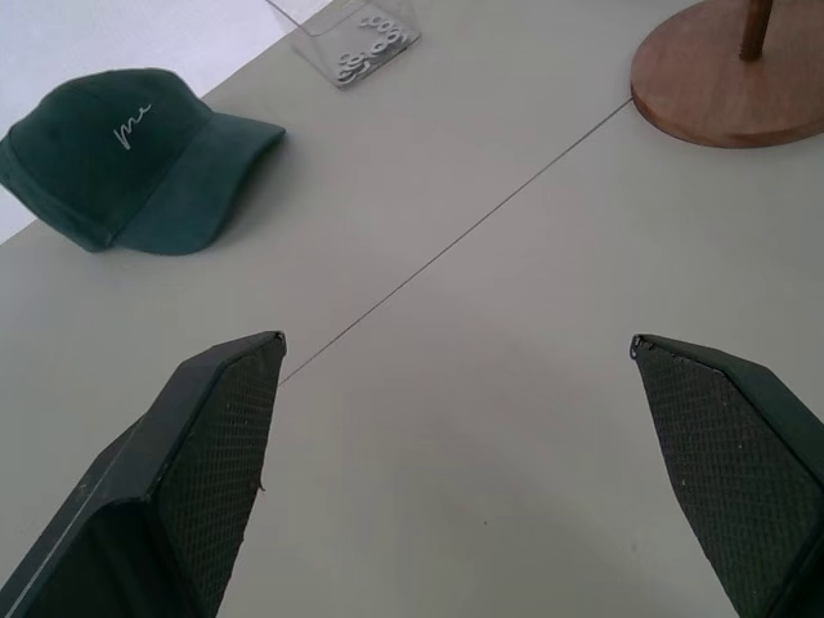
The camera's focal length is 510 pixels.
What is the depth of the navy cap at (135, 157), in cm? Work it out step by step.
True span ≈ 19.0 cm
Edge pixels: (43, 98), (229, 218)
Apparent span = sqrt((229 - 43)^2 + (218 - 98)^2) = 221 px
Distance = focal length * true span / apparent span = 510 * 19.0 / 221 = 43.8 cm
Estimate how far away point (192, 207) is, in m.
0.421
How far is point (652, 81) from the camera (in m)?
0.329
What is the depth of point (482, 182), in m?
0.346
